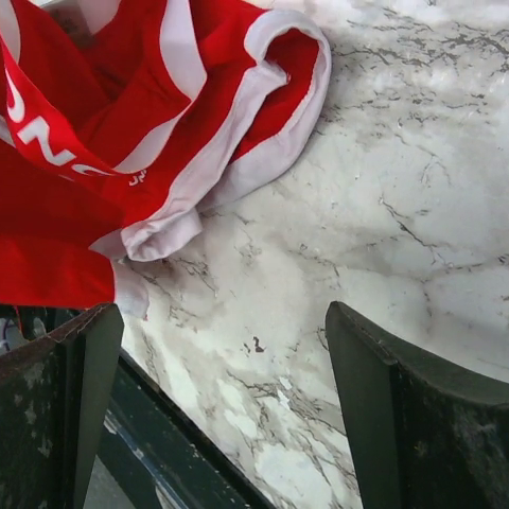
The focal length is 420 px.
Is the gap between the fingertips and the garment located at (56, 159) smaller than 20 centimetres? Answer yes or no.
Yes
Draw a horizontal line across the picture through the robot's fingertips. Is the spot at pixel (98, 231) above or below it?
Above
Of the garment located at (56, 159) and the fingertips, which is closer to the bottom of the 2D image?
The fingertips
